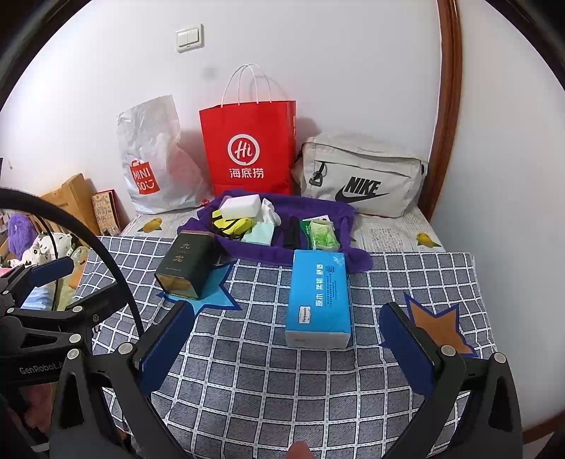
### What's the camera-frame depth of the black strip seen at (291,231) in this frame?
about 49.9 cm

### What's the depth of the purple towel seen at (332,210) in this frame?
about 53.9 cm

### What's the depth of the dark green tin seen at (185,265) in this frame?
about 34.2 cm

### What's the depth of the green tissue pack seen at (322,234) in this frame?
about 43.1 cm

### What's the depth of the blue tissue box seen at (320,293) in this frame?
about 30.2 cm

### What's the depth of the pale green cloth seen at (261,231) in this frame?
about 46.7 cm

